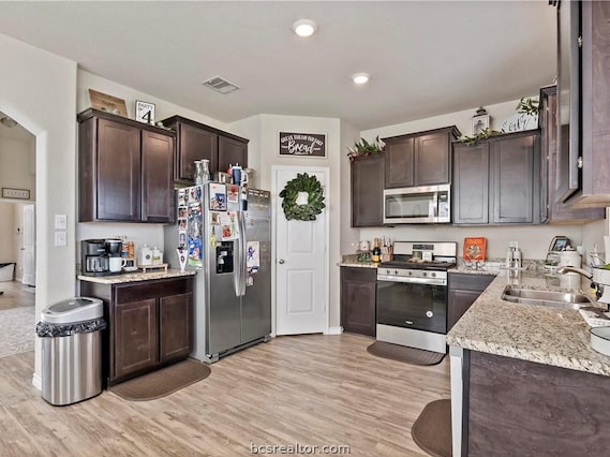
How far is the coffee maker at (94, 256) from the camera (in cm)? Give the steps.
Endpoints: (95, 238), (95, 274)
Actual span: about 31.7 cm
Span in pixels = 274 - 238 = 36 px
Focal length: about 340 px
Distance from the camera = focal length * actual span / span in pixels = 340 * 31.7 / 36 = 299.4 cm
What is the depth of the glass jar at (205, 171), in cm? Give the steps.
Endpoints: (204, 159), (206, 183)
Actual span: about 25.7 cm
Span in pixels = sqrt((206 - 204)^2 + (183 - 159)^2) = 24 px
Distance from the camera = focal length * actual span / span in pixels = 340 * 25.7 / 24 = 364.1 cm
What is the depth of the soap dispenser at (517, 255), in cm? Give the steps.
Endpoints: (516, 241), (517, 269)
Actual span: about 30.7 cm
Span in pixels = sqrt((517 - 516)^2 + (269 - 241)^2) = 28 px
Distance from the camera = focal length * actual span / span in pixels = 340 * 30.7 / 28 = 372.8 cm
